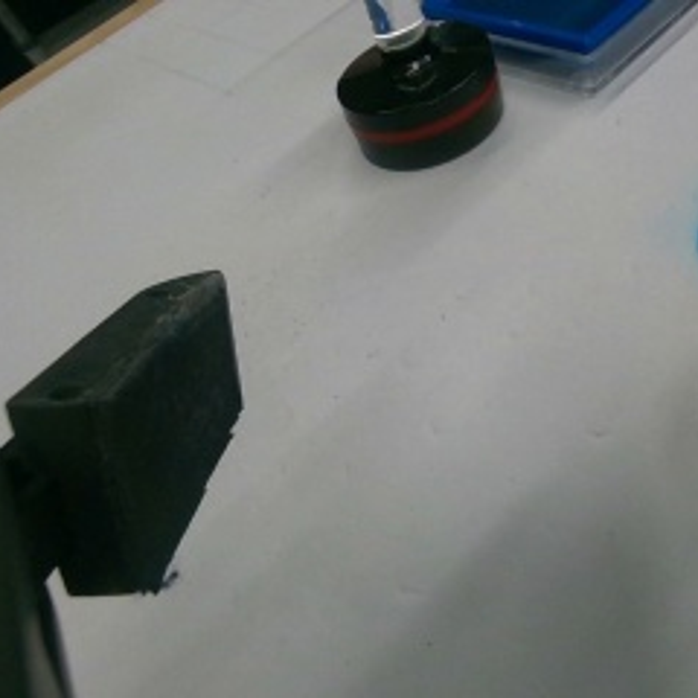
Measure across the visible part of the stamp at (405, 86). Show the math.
Actual size ≈ 5.6 cm
Edges: (347, 65), (500, 121)
Size in pixels = √((500 - 347)² + (121 - 65)²) = 163 px
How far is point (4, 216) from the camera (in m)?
0.270
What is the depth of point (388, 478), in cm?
14.2
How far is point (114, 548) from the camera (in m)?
0.070
